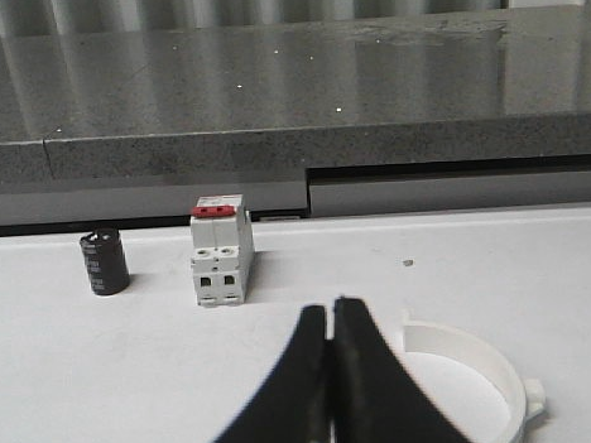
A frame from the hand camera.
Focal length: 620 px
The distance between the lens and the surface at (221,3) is 1.028 m.
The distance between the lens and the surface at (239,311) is 0.481 m.
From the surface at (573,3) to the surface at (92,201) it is 0.858 m.
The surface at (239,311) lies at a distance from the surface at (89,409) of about 0.124 m.
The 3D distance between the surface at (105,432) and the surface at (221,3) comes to 0.808 m.
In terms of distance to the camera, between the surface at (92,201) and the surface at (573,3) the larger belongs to the surface at (573,3).
